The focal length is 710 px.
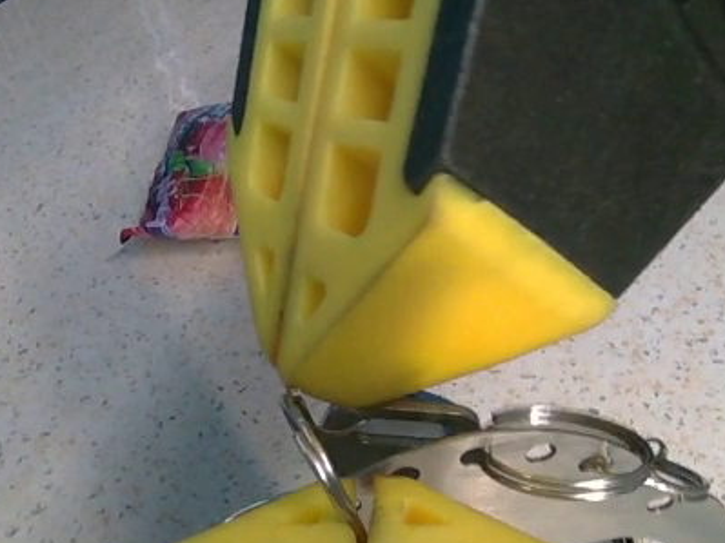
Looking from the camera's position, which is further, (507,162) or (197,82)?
(197,82)

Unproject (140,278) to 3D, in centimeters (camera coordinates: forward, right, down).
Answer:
(37.3, -11.7, 0.4)

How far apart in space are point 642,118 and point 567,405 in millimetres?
224

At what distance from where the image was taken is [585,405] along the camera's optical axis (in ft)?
0.935

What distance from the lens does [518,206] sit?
7.3cm

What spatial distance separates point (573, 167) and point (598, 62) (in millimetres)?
11

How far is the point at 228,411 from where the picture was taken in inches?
12.04

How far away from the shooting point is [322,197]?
8.5cm

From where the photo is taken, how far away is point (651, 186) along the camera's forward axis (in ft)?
0.273

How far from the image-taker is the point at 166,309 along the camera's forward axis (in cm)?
35.4

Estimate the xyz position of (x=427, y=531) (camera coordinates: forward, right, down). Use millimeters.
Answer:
(76, 7, 28)

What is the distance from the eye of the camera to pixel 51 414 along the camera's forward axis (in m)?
0.316

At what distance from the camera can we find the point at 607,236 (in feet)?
0.269

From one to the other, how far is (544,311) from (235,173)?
0.160 ft

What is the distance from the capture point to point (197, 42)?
0.565 m

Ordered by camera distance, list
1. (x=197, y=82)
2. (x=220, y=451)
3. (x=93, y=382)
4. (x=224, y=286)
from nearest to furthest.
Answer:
(x=220, y=451)
(x=93, y=382)
(x=224, y=286)
(x=197, y=82)

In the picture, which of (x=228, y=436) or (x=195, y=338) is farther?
(x=195, y=338)

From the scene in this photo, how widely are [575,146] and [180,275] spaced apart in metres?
0.320

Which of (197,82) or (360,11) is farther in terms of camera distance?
(197,82)

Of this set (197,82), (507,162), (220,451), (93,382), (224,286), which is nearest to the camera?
(507,162)

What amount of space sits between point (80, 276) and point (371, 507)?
0.336 meters

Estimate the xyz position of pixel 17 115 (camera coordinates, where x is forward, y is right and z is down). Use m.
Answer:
(0.517, -0.256, -0.116)
